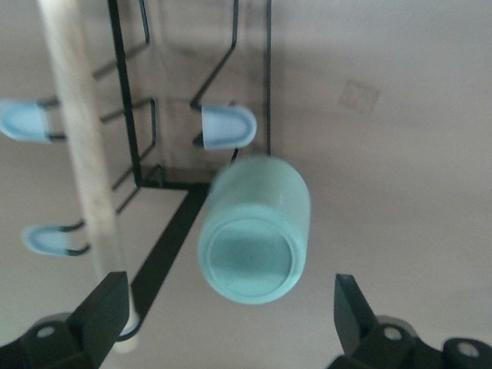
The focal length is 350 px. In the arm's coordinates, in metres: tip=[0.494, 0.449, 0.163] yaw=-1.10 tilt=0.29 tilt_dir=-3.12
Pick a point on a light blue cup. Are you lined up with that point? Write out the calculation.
Light blue cup: at (255, 228)
Where the gripper would land: (243, 249)
Gap right in the picture: about 0.006 m
Gap up in the picture: about 0.014 m
Picture right, in the arm's axes = (cos(yaw), sin(yaw)) = (cos(-1.10), sin(-1.10)) = (0.454, -0.891)
Picture up, in the arm's axes = (-sin(yaw), cos(yaw)) = (0.891, 0.454)
Move = gap right * picture right + gap up * picture up = 0.006 * (0.454, -0.891) + 0.014 * (0.891, 0.454) = (0.015, 0.001) m
Target = tip + move = (0.494, 0.449) + (0.015, 0.001) = (0.509, 0.450) m
Length of the move = sqrt(0.015^2 + 0.001^2) = 0.015 m
Lined up (within 0.02 m)? 0.015 < 0.02, so yes
